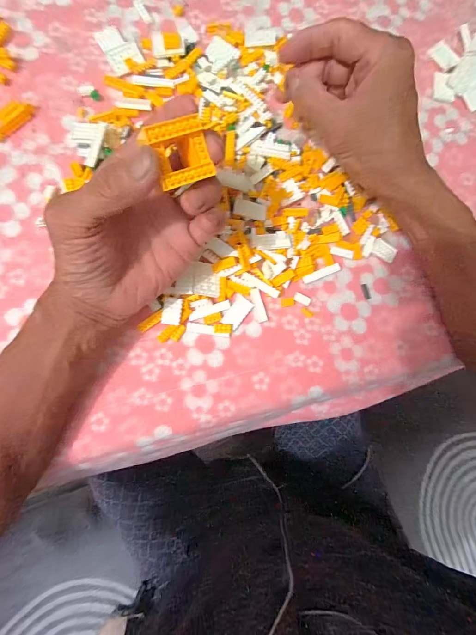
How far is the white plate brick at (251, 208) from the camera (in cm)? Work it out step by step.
Edge pixels: (233, 205), (266, 215)
True span ≈ 3.4 cm
Apparent span = sqrt((266 - 233)^2 + (215 - 205)^2) = 34 px
Focal length ≈ 300 px
Depth = focal length * true span / apparent span = 300 * 3.4 / 34 = 30.0 cm
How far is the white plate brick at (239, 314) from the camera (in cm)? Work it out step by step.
Edge pixels: (243, 296), (225, 324)
True span ≈ 3.1 cm
Apparent span = sqrt((243 - 225)^2 + (324 - 296)^2) = 33 px
Depth = focal length * true span / apparent span = 300 * 3.1 / 33 = 28.2 cm
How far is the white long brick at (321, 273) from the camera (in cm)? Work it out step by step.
Edge pixels: (303, 281), (339, 265)
True span ≈ 4.0 cm
Apparent span = sqrt((339 - 303)^2 + (281 - 265)^2) = 39 px
Depth = focal length * true span / apparent span = 300 * 4.0 / 39 = 30.8 cm
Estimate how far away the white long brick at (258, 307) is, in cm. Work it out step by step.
Edge pixels: (254, 288), (263, 323)
True span ≈ 3.4 cm
Apparent span = sqrt((263 - 254)^2 + (323 - 288)^2) = 36 px
Depth = focal length * true span / apparent span = 300 * 3.4 / 36 = 28.3 cm
